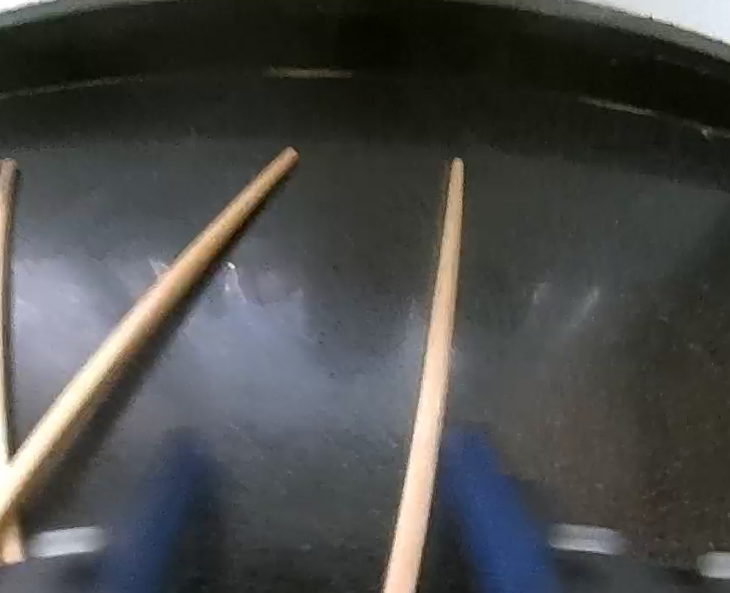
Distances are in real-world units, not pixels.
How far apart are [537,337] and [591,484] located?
0.04 metres

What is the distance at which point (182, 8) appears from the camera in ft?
0.53

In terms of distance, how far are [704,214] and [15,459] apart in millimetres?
242

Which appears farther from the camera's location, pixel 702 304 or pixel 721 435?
pixel 702 304

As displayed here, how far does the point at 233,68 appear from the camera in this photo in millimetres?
184

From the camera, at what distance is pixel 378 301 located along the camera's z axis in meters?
0.14

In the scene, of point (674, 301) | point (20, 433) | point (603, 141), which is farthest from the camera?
point (603, 141)

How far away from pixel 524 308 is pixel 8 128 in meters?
0.21

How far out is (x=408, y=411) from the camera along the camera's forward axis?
12.7 cm

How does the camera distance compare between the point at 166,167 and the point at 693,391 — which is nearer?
the point at 693,391

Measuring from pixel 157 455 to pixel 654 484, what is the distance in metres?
0.13

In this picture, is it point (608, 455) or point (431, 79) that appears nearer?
point (608, 455)

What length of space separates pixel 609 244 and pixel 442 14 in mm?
98

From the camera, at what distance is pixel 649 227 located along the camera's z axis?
0.538ft

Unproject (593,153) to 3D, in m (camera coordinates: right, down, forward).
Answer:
(0.087, -0.054, 0.180)

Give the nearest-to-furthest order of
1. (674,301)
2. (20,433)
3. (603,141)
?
1. (20,433)
2. (674,301)
3. (603,141)

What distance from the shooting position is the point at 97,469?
113 mm

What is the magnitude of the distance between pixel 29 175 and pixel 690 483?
0.24 meters

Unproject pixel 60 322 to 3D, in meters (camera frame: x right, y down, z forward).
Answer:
(-0.088, 0.007, 0.133)

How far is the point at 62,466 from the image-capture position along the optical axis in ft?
0.37

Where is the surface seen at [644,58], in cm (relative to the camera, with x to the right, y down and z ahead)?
(11.1, -9.4, 17.0)

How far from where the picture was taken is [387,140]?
175 mm

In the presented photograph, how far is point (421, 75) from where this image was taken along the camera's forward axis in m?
0.19
